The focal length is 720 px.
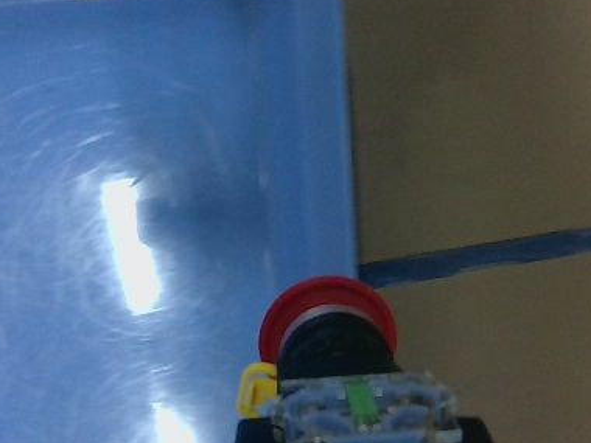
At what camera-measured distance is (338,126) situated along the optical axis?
22.0 centimetres

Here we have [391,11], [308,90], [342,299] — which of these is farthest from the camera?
[391,11]

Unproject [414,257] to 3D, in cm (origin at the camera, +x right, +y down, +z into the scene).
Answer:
(4.3, 1.3, 26.3)

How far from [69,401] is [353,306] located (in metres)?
0.120

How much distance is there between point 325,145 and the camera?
0.726ft

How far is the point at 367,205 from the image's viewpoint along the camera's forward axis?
256 millimetres

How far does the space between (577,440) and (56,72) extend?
0.238 m

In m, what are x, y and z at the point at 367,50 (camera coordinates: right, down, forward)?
(0.025, -0.059, 0.246)

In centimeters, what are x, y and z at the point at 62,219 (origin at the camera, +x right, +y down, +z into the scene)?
(-7.8, -0.1, 24.3)

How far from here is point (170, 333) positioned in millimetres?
253

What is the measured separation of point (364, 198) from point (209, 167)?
0.056 metres

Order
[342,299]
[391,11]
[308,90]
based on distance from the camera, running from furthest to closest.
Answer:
1. [391,11]
2. [308,90]
3. [342,299]

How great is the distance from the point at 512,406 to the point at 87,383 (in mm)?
158

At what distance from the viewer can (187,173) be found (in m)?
0.244

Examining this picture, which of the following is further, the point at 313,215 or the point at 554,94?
the point at 554,94

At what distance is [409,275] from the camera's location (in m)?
0.263

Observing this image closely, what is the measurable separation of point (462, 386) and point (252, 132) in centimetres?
12.5

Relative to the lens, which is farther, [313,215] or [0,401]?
[0,401]

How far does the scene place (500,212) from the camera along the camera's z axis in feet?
0.864

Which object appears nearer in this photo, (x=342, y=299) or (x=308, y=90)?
(x=342, y=299)

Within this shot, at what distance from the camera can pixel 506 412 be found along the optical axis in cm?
27.9

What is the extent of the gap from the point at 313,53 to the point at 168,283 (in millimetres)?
94

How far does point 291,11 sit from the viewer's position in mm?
214
